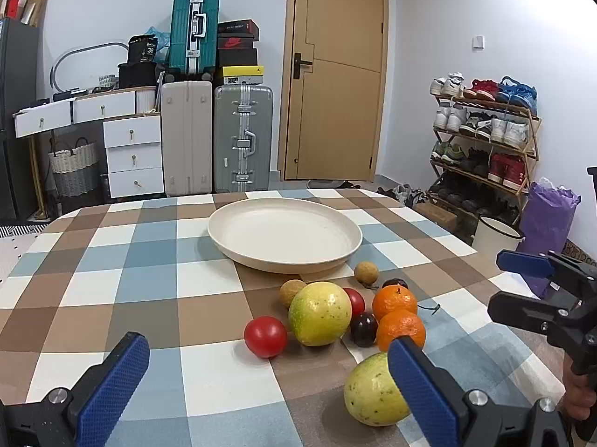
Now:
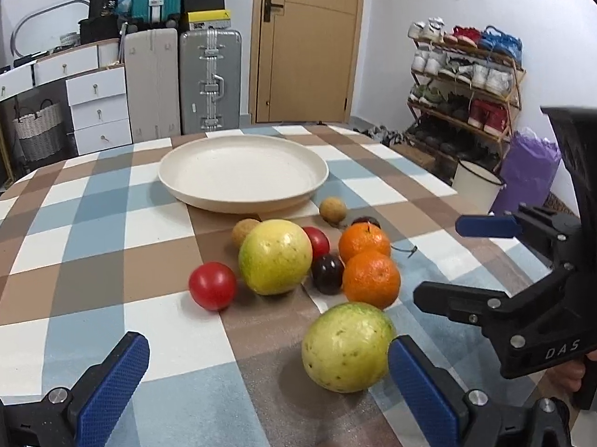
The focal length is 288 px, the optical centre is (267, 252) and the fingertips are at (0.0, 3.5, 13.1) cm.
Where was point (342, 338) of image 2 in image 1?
[380, 379]
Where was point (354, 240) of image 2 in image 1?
[386, 301]
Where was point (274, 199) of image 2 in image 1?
[316, 262]
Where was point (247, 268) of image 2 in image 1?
[297, 323]
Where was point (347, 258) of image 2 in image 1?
[380, 316]
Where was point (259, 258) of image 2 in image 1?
[309, 314]
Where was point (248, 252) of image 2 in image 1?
[299, 309]
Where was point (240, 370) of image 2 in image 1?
[288, 408]
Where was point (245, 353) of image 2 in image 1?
[293, 394]
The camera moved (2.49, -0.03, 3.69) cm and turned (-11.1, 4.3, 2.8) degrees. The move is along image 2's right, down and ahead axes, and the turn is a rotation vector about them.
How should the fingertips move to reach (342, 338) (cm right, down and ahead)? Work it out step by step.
Same point in image 1: (380, 379)
Lens distortion: too large to triangulate
Depth ~ 15.4 cm
Right of the camera ~ 4.2 cm
Down from the camera ~ 4.9 cm
From the fingertips = (right, down, depth) - fingertips = (4.2, 4.9, 15.4) - (0.0, 3.5, 13.1) = (4.2, 1.4, 2.3) cm
Would the fingertips close on that exact spot? no
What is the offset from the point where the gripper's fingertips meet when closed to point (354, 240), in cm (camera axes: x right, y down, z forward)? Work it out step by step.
Same point in image 1: (386, 301)
Lens distortion: small
With the camera's turn undone = (386, 301) rotated by (11.1, -4.3, -2.8) degrees = (361, 239)
Parallax in x = 361 - 354 = 7 px, too small to triangulate
Depth ~ 25.3 cm
Right of the camera ~ 7.9 cm
Down from the camera ~ -1.1 cm
From the fingertips = (right, down, depth) - fingertips = (7.9, -1.1, 25.3) - (0.0, 3.5, 13.1) = (7.9, -4.6, 12.2) cm
Would the fingertips close on that exact spot? no
